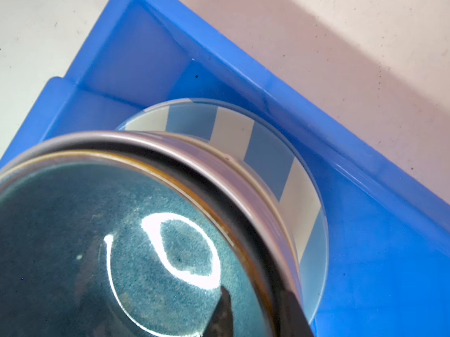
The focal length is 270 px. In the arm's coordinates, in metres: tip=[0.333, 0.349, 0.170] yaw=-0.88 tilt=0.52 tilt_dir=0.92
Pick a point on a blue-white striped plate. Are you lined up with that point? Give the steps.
Blue-white striped plate: pixel (213, 121)
Spot straight below the gripper: (253, 307)
Offset right in the image: about -0.043 m
Offset up in the image: about 0.076 m
Image right, in the arm's axes = (cos(yaw), sin(yaw)) = (cos(-0.88), sin(-0.88)) = (0.637, -0.771)
Image up, in the arm's axes = (-sin(yaw), cos(yaw)) = (0.771, 0.637)
Move = offset right * image right + offset up * image up = -0.043 * (0.637, -0.771) + 0.076 * (0.771, 0.637) = (0.031, 0.082) m
Target = tip + move = (0.333, 0.349) + (0.031, 0.082) = (0.364, 0.431) m
Length of the move = sqrt(0.031^2 + 0.082^2) = 0.088 m
Lined up (within 0.02 m)? 0.088 >= 0.02, so no
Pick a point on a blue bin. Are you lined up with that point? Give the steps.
Blue bin: pixel (441, 316)
Spot straight below the gripper: (253, 307)
Offset right in the image: about 0.136 m
Offset up in the image: about -0.072 m
Image right, in the arm's axes = (cos(yaw), sin(yaw)) = (cos(-0.88), sin(-0.88)) = (0.637, -0.771)
Image up, in the arm's axes = (-sin(yaw), cos(yaw)) = (0.771, 0.637)
Move = offset right * image right + offset up * image up = 0.136 * (0.637, -0.771) + (-0.072) * (0.771, 0.637) = (0.031, -0.151) m
Target = tip + move = (0.333, 0.349) + (0.031, -0.151) = (0.364, 0.198) m
Length of the move = sqrt(0.031^2 + (-0.151)^2) = 0.154 m
Lined up (within 0.02 m)? 0.154 >= 0.02, so no
